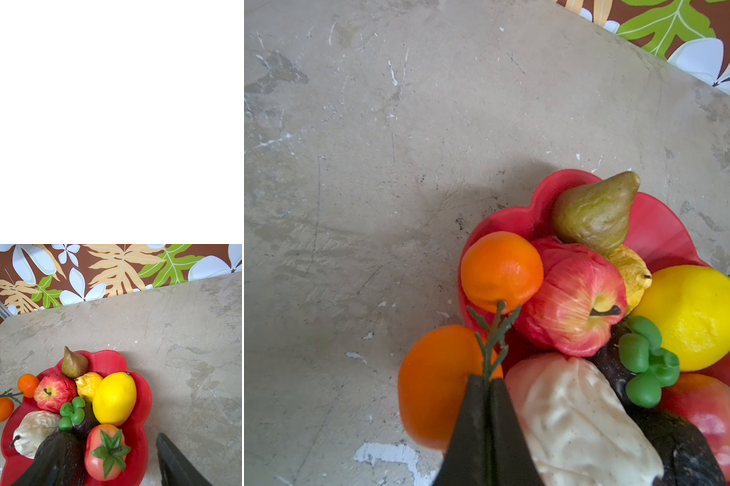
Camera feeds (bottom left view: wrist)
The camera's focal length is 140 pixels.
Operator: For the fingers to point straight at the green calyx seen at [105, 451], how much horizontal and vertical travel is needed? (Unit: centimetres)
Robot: Left: 0 centimeters, down: 7 centimeters.
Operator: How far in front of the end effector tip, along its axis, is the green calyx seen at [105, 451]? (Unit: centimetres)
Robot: About 4 centimeters.
